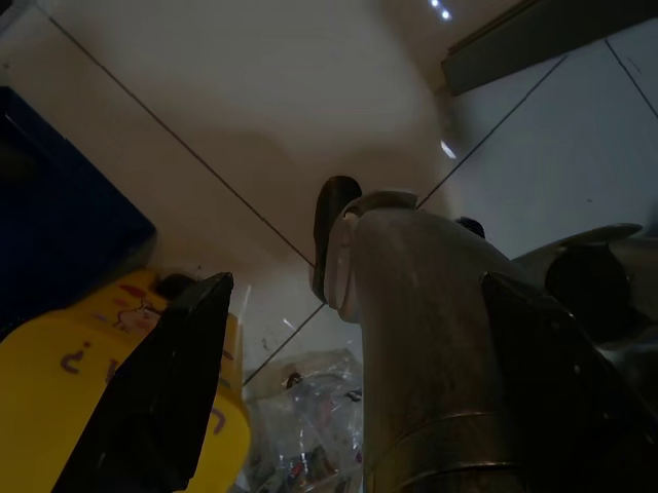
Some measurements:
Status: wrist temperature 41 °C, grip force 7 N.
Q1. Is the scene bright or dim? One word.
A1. Dim

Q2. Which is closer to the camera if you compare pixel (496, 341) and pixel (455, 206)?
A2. pixel (496, 341)

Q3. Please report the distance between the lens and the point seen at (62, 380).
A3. 33.7 centimetres

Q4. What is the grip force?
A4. 7 N

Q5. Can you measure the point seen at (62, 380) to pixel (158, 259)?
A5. 29.7 centimetres

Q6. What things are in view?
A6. A yellow object with printed markings, a dark blue object, a clear plastic bag, a greyish curved object, dark gripper fingers and pale tiles.

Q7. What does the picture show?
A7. A dim view down onto a pale tiled surface, with dark gripper fingers near a yellow object, a dark blue object, a clear plastic bag and a large greyish curved object.

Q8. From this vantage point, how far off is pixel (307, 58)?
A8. 60.9 centimetres

